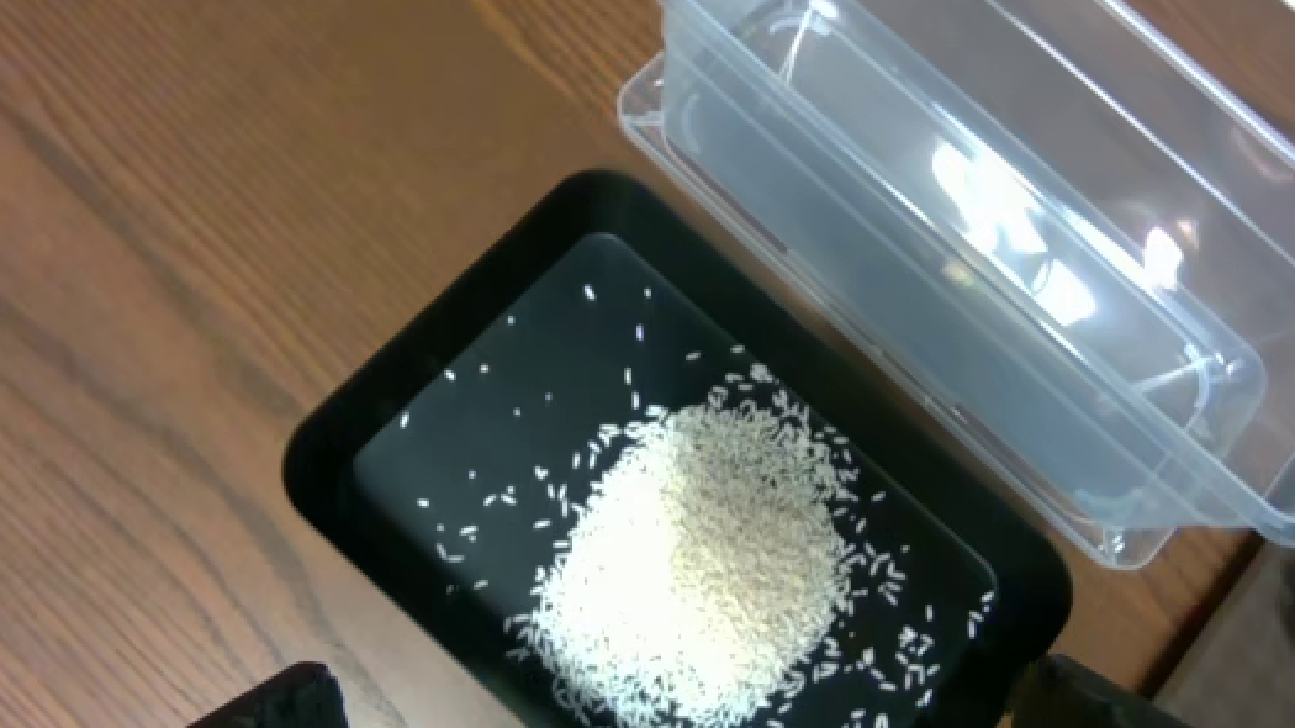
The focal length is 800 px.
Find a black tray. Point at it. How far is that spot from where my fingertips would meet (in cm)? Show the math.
Where the fingertips would meet: pixel (667, 702), depth ≈ 9.5 cm
Black tray: pixel (600, 240), depth ≈ 36.8 cm
Ahead = object depth − fingertip depth = 36.8 − 9.5 = 27.3 cm
Right of the fingertips ≈ -3.4 cm
Down from the fingertips ≈ -11.5 cm
Distance = √(ahead² + right² + down²) = √(27.3² + (-3.4)² + (-11.5)²) = 29.8 cm
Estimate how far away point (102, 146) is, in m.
0.354
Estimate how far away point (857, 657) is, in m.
0.340
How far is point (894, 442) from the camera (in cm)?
35.5
